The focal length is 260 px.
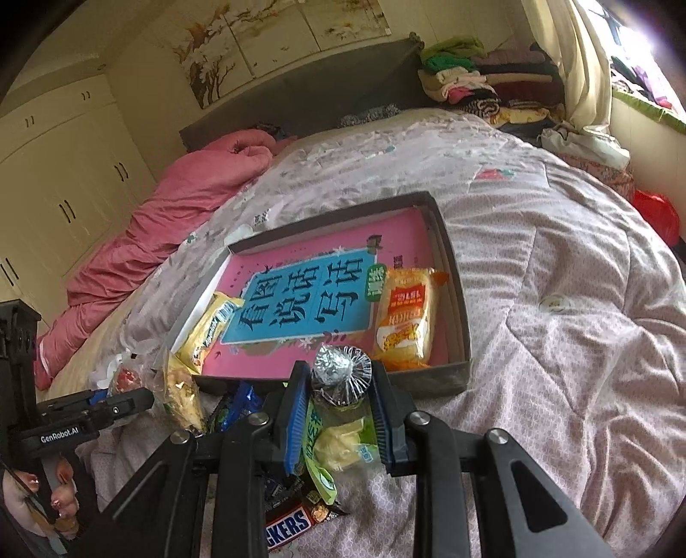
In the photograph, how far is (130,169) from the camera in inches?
72.82

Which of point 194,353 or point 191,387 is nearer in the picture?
point 191,387

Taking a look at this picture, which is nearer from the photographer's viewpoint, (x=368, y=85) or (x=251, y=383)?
(x=251, y=383)

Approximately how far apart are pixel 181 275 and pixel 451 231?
0.47 m

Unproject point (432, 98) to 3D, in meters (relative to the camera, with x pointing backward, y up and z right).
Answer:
(-1.323, 1.371, 0.631)

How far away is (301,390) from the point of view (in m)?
0.10

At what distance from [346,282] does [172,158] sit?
287.1 cm

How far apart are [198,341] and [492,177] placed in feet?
1.50

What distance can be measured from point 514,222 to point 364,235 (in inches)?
6.94

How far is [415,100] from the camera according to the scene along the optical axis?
1433mm

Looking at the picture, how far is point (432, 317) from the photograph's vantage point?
16.6cm

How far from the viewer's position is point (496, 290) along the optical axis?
0.636 ft

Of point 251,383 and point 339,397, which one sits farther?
point 251,383

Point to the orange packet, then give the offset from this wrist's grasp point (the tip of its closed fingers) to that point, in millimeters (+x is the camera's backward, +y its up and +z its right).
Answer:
(405, 318), offset (-35, 25, 41)

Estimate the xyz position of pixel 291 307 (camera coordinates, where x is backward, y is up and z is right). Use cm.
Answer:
(-26.0, -0.7, -4.8)

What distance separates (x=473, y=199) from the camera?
285mm

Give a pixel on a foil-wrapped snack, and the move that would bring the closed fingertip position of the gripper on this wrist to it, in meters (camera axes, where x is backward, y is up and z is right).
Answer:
(341, 374), offset (0.029, 0.008, -0.001)

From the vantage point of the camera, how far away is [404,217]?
0.955 ft

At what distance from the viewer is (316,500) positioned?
12.4cm

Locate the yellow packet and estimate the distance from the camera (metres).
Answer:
(210, 326), 0.256 metres
